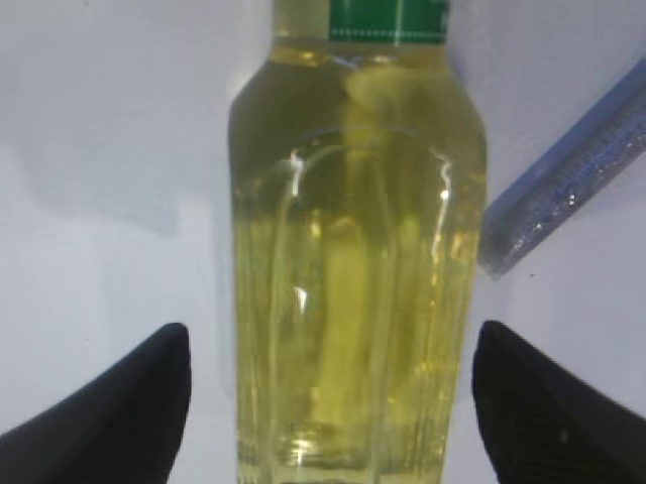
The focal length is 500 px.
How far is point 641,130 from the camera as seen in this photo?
0.15m

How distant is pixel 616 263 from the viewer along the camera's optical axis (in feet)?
0.58

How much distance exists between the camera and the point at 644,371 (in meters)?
0.19

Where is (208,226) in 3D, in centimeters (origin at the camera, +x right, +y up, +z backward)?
(-3.9, 0.0, -16.8)

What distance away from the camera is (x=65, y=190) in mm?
163

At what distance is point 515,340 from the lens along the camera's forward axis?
106 mm

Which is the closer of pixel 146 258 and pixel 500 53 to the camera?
pixel 500 53

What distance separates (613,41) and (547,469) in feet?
0.42

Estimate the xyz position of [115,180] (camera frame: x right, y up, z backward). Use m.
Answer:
(-0.067, 0.015, -0.162)

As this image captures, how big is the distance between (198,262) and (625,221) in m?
0.15

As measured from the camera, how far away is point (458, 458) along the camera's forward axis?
8.14 inches

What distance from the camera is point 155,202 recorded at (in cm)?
16.5

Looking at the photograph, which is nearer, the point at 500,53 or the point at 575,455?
the point at 575,455

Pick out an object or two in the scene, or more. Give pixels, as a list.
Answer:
- bottle (353,253)

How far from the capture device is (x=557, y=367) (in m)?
0.10

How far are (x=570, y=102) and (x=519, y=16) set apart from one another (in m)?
0.03

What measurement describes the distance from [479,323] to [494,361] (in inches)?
3.22

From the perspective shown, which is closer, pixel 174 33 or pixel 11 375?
pixel 174 33
